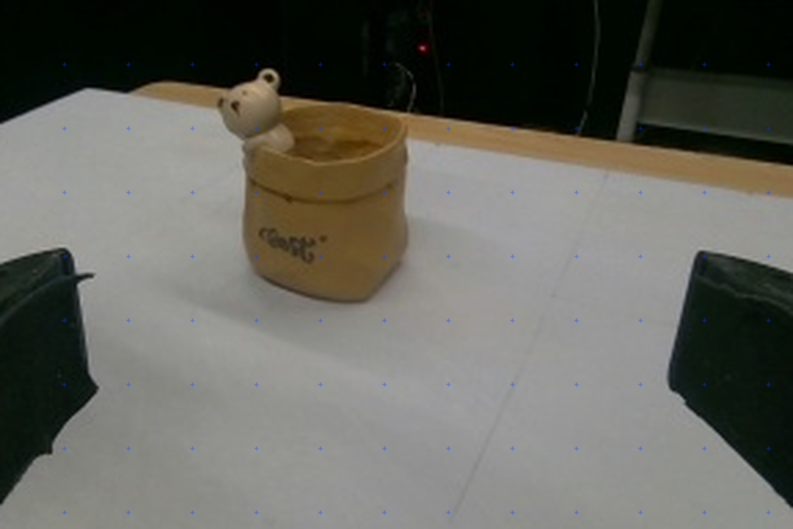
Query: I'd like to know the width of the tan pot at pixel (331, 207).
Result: About 7.5 centimetres.
